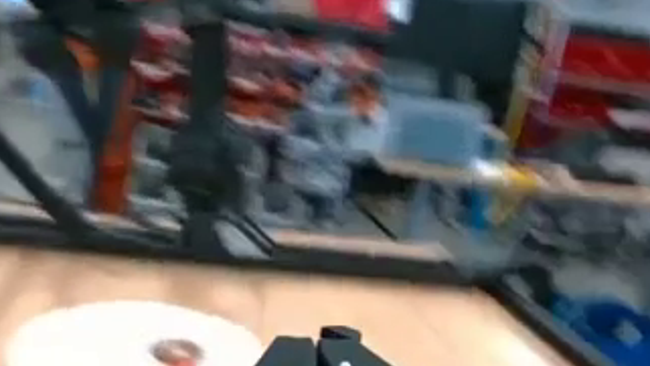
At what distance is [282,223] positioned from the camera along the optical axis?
2.18 meters

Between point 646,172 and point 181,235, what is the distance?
2.37m

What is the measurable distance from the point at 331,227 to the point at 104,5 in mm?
1859

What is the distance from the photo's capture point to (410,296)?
749mm

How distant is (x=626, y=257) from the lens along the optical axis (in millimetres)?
3823

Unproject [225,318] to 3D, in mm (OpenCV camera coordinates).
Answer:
(-93, 126, 594)

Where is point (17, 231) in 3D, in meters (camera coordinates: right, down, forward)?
(-0.337, 0.052, 0.680)

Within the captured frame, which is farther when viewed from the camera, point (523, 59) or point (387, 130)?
point (523, 59)

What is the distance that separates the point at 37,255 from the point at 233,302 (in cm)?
21.7

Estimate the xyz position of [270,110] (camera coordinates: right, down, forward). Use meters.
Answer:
(-0.185, -0.235, 2.158)

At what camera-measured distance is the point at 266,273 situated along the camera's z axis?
72.9 centimetres

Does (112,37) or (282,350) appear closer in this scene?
(282,350)

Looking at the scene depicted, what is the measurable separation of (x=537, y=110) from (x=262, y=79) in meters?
2.22

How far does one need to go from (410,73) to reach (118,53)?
351.2 centimetres

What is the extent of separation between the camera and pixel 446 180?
2.22m

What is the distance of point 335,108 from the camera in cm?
217.7

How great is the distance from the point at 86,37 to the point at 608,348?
237.6cm

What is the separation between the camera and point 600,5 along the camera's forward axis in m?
4.26

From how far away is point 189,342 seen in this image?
0.50 m

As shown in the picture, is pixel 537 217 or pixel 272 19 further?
pixel 537 217

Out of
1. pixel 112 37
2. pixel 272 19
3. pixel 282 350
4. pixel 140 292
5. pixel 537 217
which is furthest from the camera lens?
pixel 537 217

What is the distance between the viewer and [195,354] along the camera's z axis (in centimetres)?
49.0

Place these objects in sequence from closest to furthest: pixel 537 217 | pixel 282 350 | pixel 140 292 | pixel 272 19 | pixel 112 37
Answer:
pixel 282 350, pixel 112 37, pixel 140 292, pixel 272 19, pixel 537 217
